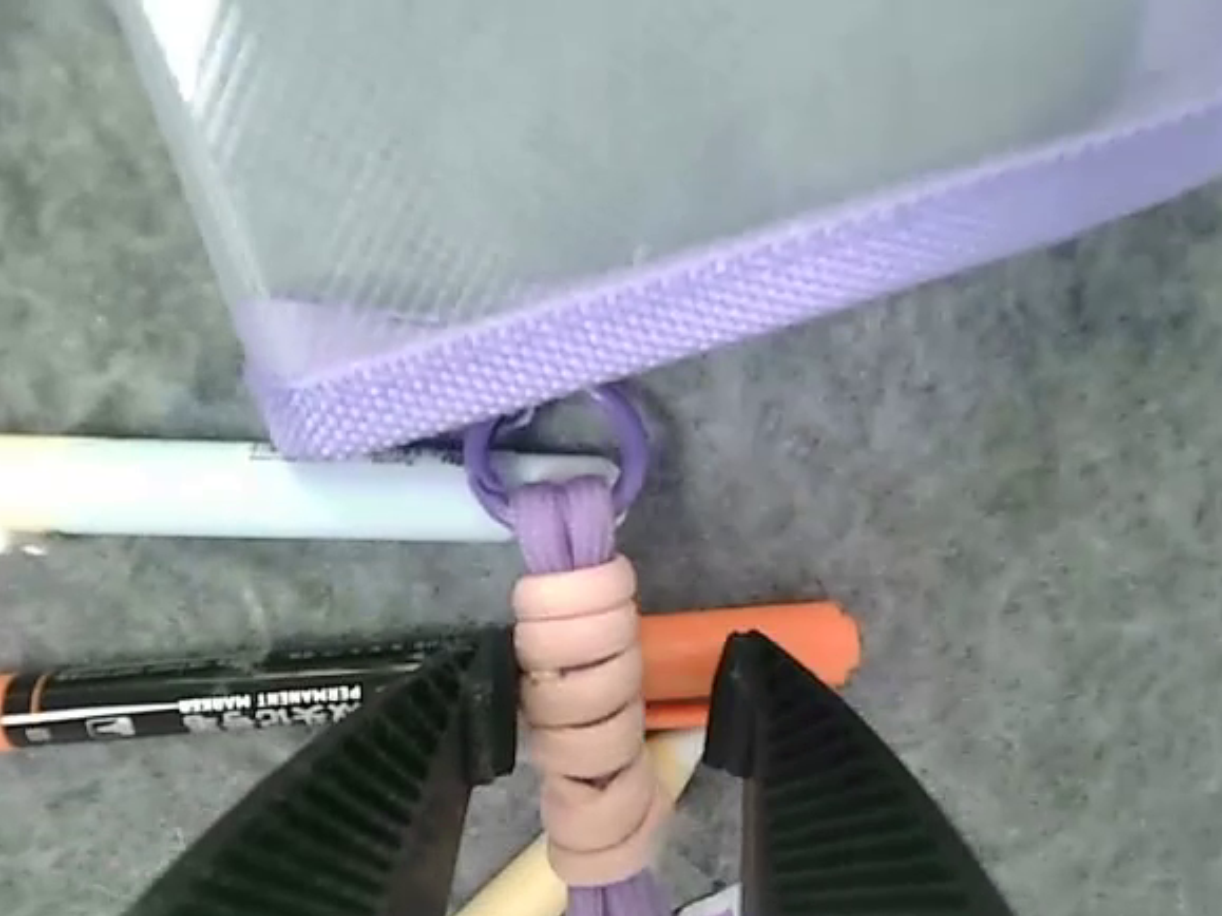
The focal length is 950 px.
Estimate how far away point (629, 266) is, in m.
0.123
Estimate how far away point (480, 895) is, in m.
0.145
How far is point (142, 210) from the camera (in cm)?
11.7
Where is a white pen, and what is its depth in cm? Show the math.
Position in the image: (9, 490)
Edge pixels: (203, 534), (205, 442)
Apparent span = √((205 − 203)² + (534 − 442)²) = 92 px
Physical span ≈ 1.2 cm
Distance from the camera = focal length × physical span / apparent span = 950 × 1.2 / 92 = 12.4 cm
